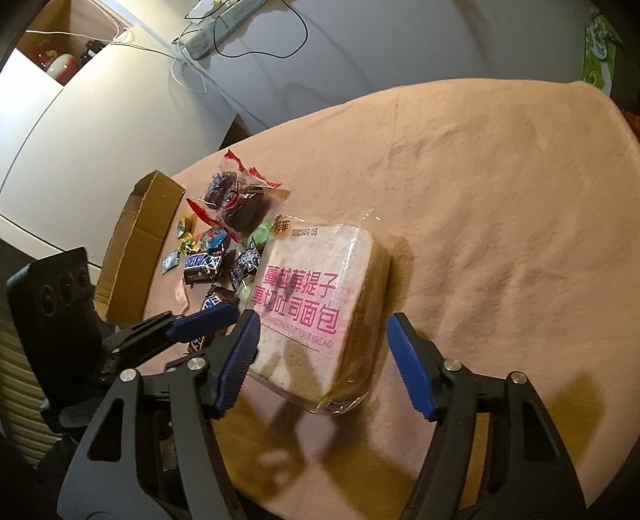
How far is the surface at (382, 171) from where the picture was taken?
0.179 m.
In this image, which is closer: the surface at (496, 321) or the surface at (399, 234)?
The surface at (496, 321).
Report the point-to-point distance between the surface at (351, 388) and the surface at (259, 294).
0.084 m.
